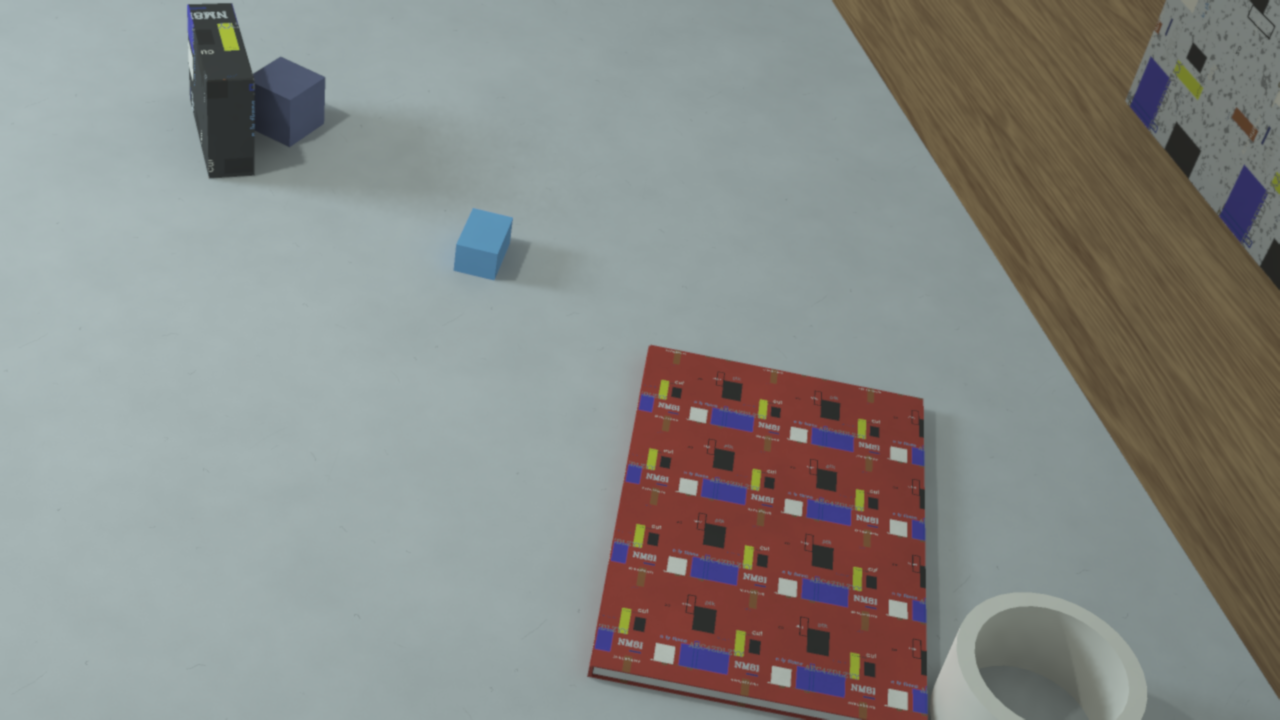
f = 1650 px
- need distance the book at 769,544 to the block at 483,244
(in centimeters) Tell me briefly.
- Best guess: 27.4 centimeters.
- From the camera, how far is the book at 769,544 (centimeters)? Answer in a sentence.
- It's 88.3 centimeters away.
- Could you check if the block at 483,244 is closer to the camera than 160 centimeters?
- Yes
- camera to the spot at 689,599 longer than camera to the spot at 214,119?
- No
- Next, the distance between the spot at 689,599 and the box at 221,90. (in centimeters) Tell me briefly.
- Roughly 44.1 centimeters.
